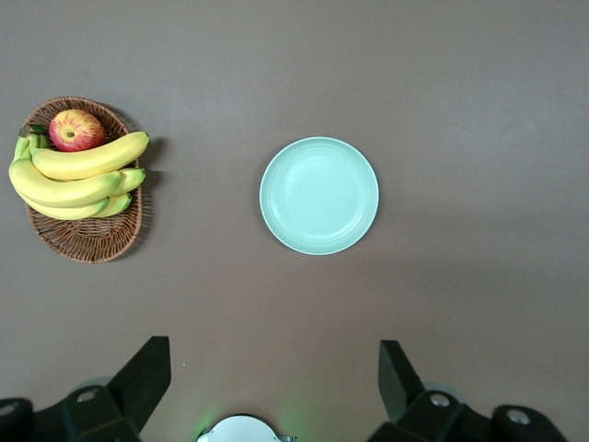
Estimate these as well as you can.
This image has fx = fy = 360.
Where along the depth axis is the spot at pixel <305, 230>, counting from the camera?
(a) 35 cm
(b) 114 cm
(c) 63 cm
(c)
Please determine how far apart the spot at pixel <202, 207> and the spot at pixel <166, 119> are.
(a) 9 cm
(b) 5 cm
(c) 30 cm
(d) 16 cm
(d)
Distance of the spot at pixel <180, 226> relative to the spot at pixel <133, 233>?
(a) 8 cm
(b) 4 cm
(a)
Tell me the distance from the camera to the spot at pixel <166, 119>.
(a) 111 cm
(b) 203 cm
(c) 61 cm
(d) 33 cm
(c)
